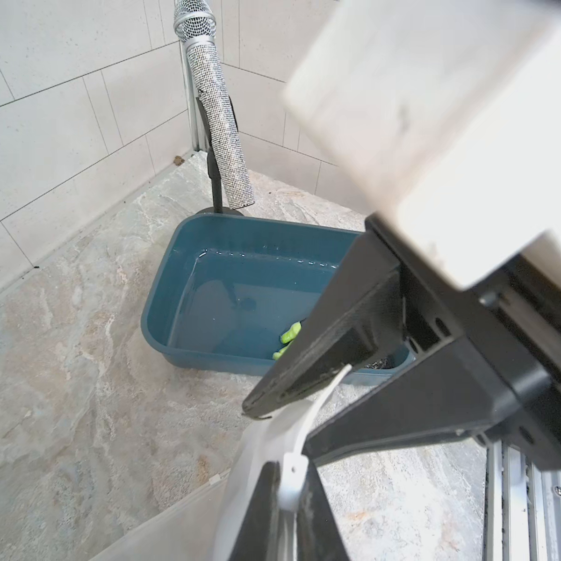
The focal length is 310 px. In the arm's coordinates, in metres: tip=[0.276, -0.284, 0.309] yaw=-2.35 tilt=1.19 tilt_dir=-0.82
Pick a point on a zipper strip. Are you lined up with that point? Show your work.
Zipper strip: at (326, 392)
Where the gripper would land if it went straight down: (265, 553)
Offset right in the image ≈ 0.012 m
Offset up in the image ≈ 0.025 m
Image right, in the arm's axes = (cos(yaw), sin(yaw)) = (cos(-2.35), sin(-2.35)) = (-0.703, -0.711)
Image up, in the arm's axes = (-sin(yaw), cos(yaw)) = (0.711, -0.703)
Move = offset right * image right + offset up * image up = 0.012 * (-0.703, -0.711) + 0.025 * (0.711, -0.703) = (0.009, -0.026) m
Target = tip + move = (0.276, -0.284) + (0.009, -0.026) = (0.285, -0.310) m
Length of the move = sqrt(0.009^2 + (-0.026)^2) = 0.028 m
Lined up (within 0.02 m)? 0.028 >= 0.02, so no
